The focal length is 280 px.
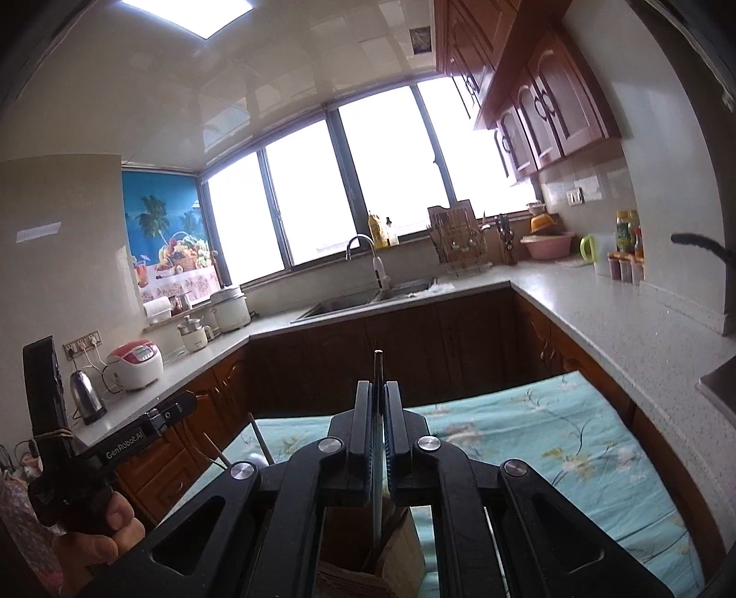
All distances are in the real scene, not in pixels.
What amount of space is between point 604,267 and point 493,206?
3.200 feet

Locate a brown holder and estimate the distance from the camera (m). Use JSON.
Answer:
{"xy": [395, 552], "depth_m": 0.143}

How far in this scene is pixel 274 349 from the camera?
1.395 meters

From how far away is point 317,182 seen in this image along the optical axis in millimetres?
1760

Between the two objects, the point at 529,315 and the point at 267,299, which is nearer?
the point at 529,315

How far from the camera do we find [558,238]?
1.131 meters

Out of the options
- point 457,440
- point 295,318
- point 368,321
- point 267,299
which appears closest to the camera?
point 457,440

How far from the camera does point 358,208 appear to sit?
1728 mm

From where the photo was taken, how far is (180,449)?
83.4 cm

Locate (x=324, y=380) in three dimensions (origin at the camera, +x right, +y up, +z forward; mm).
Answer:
(-242, -324, 1365)

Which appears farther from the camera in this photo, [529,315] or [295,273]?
[295,273]

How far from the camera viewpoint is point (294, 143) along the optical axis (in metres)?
1.706

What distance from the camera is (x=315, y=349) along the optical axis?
4.376ft

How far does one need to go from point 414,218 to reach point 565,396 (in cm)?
150.5

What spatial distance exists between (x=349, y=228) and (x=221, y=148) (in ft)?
4.135

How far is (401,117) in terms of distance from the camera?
152.3cm

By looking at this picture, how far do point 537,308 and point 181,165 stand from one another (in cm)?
248.7

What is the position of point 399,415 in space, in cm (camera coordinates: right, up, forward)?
(0.9, -3.5, 9.2)

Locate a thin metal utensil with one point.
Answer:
[377, 368]
